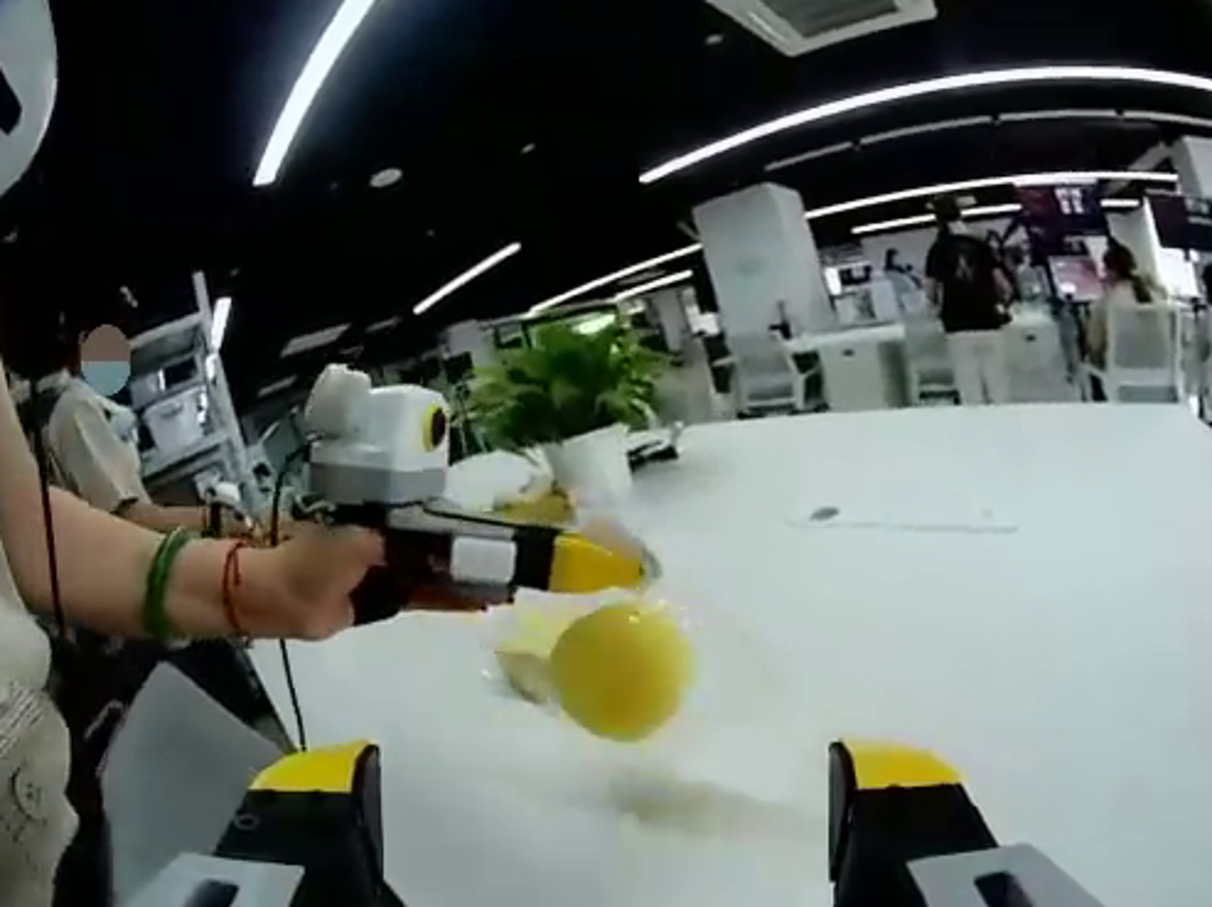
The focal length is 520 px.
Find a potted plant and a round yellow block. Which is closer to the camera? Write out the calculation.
Potted plant: pixel (564, 394), depth ≈ 77.2 cm
Round yellow block: pixel (625, 659), depth ≈ 27.3 cm
Comparison: 27.3 < 77.2
Closer to the camera: round yellow block
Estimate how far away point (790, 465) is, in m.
0.83
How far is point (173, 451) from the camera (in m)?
1.76
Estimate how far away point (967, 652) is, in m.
0.30
